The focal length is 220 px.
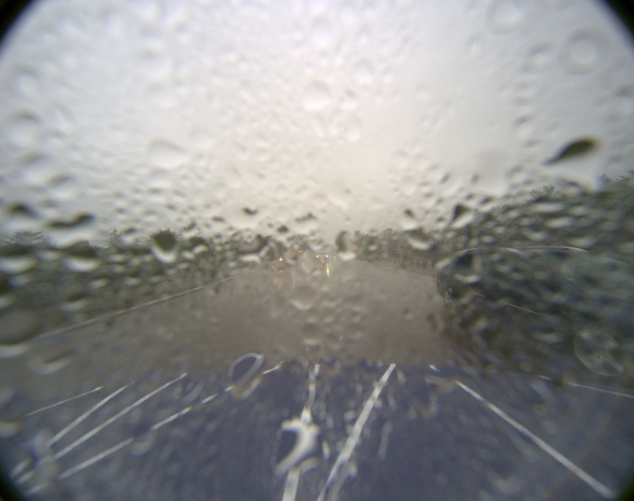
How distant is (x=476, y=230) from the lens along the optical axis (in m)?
39.6

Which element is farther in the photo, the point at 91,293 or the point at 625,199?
the point at 625,199

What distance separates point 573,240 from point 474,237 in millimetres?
16199

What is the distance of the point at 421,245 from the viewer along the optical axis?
203ft

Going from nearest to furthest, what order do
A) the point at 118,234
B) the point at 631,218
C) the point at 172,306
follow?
the point at 172,306, the point at 631,218, the point at 118,234

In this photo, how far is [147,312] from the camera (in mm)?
6812

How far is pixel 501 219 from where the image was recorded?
34.4m

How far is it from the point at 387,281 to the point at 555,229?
96.9 feet

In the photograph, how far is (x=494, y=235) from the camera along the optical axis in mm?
35893

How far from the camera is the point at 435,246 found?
53625 millimetres

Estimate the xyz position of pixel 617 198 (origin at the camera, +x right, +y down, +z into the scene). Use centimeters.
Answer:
(2941, -534, 2189)

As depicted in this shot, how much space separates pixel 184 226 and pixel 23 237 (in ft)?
61.1

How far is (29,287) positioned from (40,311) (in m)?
0.84

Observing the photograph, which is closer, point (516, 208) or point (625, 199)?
point (625, 199)

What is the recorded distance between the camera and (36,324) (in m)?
6.06

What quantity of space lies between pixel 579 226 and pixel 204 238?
156 ft

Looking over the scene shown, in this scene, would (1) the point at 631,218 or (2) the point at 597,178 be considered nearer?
(1) the point at 631,218

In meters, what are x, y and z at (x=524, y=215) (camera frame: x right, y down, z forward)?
(30.05, -5.39, 32.44)

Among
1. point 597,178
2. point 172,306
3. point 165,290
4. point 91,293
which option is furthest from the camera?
point 597,178

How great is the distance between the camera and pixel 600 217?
26018 millimetres

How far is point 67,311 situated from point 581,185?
4939 cm

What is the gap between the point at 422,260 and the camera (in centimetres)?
1735

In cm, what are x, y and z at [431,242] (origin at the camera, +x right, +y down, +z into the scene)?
(2832, -259, 5589)
